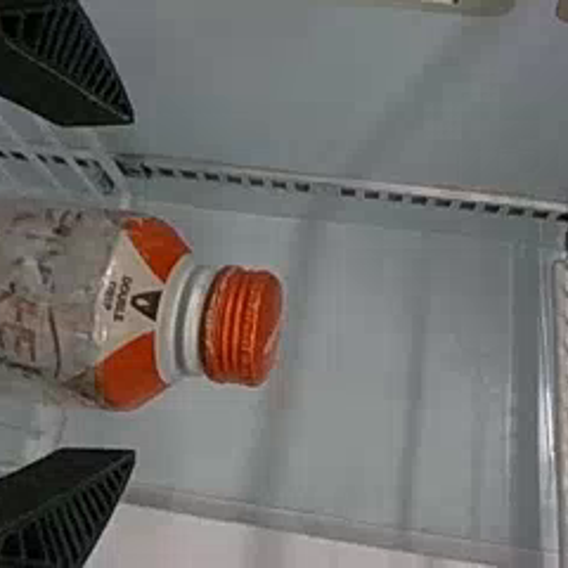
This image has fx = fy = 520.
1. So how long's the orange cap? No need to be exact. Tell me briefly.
About 3 centimetres.
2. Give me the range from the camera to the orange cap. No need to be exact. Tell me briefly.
Roughly 15 centimetres from the viewpoint.
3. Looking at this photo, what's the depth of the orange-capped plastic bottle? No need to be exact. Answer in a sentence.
It's 14 centimetres away.
